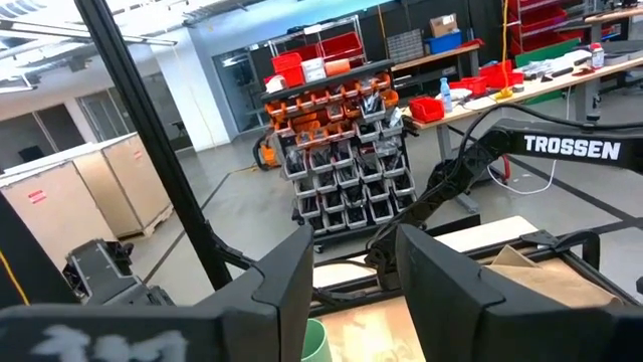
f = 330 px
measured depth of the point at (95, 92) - 4.57 metres.
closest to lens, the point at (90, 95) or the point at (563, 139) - The point at (563, 139).
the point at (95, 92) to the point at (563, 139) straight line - 5.60 metres.
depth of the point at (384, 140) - 2.23 metres.
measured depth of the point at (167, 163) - 0.60 metres.
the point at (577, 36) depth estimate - 3.71 metres.
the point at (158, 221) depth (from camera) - 3.92 metres.
